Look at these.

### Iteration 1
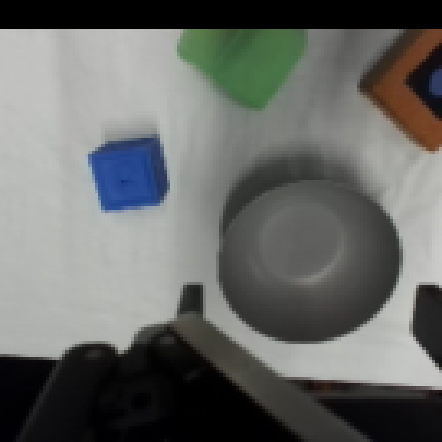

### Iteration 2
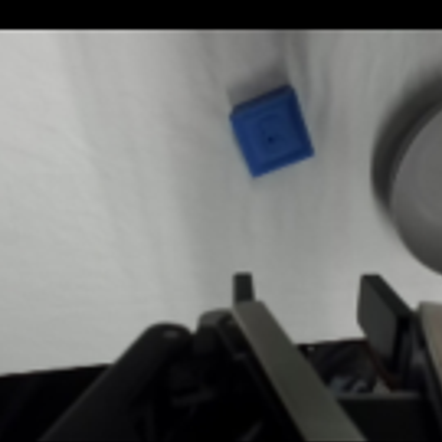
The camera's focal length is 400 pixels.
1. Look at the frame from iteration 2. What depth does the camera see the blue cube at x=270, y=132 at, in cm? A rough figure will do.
33 centimeters
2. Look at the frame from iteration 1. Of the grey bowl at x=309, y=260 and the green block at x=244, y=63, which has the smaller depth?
The green block
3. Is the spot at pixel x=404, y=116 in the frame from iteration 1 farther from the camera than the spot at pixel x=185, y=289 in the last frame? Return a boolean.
False
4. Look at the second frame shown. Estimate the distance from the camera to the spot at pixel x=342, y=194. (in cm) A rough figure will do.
39 centimeters
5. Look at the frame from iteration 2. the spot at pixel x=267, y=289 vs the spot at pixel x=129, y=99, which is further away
The spot at pixel x=267, y=289
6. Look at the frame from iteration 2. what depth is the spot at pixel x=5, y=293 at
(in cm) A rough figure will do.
46 centimeters
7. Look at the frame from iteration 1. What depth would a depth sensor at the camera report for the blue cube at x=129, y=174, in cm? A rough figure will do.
37 centimeters
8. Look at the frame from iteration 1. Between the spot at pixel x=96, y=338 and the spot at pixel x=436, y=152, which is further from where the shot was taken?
The spot at pixel x=96, y=338
